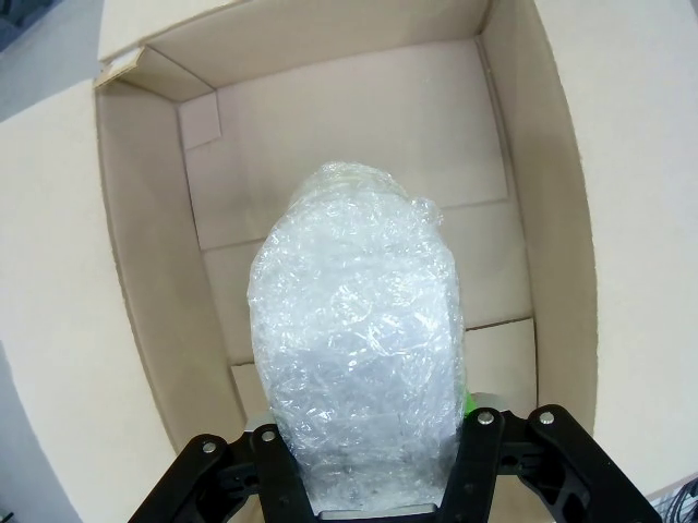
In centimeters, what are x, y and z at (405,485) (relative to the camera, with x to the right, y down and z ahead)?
(1.7, 6.3, 10.0)

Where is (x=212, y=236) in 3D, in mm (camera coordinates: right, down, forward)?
(-106, -23, 296)

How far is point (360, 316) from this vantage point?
0.094m

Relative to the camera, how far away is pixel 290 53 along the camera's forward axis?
0.805 feet

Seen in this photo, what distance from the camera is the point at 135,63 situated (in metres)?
0.178

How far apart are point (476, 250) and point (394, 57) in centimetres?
15.4

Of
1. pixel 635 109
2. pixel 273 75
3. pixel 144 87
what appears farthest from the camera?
pixel 273 75

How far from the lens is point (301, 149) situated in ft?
0.917

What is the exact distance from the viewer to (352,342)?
0.094 m

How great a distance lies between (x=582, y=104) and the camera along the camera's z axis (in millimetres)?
158

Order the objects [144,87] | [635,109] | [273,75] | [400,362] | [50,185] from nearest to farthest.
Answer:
[400,362], [635,109], [50,185], [144,87], [273,75]

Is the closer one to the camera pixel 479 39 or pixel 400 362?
pixel 400 362

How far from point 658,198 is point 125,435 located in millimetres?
342

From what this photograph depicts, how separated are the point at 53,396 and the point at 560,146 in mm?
346

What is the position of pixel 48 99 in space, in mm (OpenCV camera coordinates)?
(-188, -105, 182)

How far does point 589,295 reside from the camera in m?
0.181

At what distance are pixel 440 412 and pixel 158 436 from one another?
0.647 feet

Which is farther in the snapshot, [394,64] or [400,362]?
[394,64]

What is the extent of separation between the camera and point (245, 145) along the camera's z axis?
0.283 metres

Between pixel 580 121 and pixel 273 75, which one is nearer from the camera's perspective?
pixel 580 121

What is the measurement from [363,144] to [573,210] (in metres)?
0.152

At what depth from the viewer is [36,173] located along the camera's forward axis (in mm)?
187

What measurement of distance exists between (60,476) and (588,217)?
0.387 m
